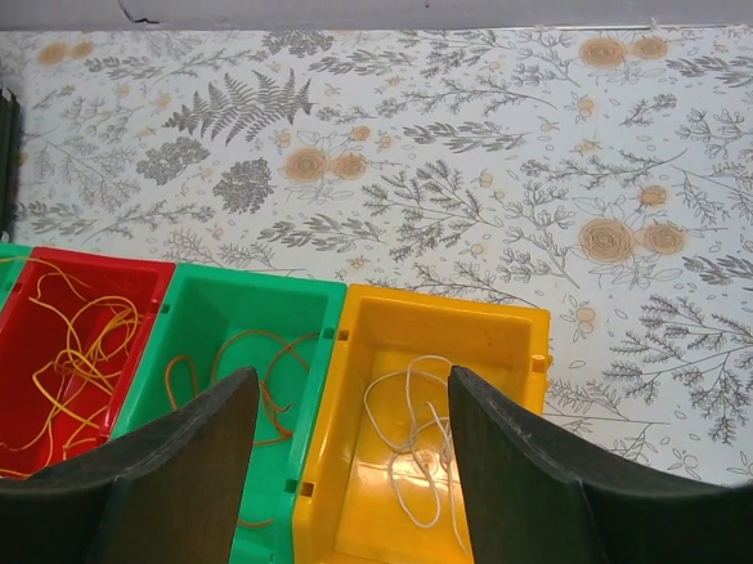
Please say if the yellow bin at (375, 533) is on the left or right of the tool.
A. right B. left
A
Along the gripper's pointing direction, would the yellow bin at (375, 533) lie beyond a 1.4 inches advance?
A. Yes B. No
B
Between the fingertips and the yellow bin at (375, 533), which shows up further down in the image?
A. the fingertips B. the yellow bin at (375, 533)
B
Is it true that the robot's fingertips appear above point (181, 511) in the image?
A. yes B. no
A
